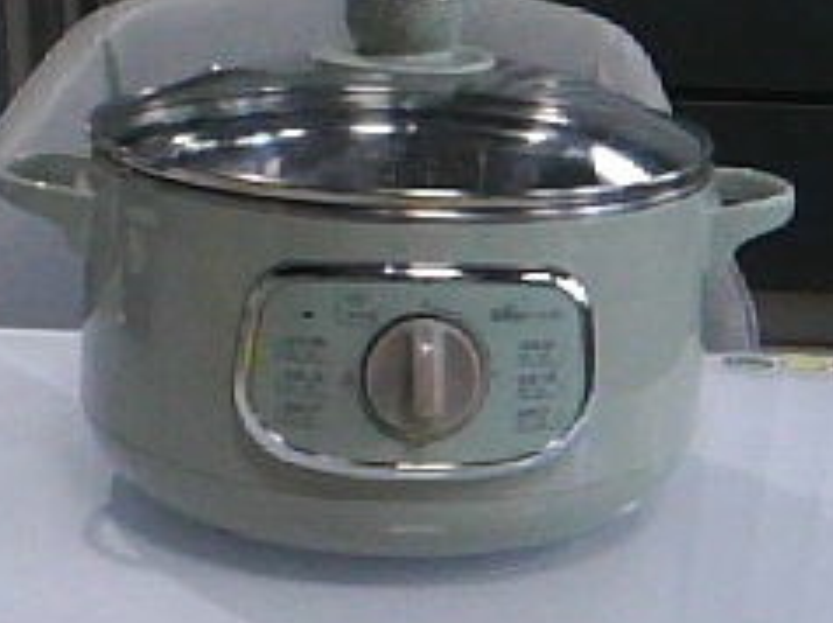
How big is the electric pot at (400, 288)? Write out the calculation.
True size ~ 25.2 cm
Edges: (94, 116), (675, 461)
Apparent size = sqrt((675 - 94)**2 + (461 - 116)**2) = 676 px
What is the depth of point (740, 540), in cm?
67.3
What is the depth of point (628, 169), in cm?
61.0
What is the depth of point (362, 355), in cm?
56.9
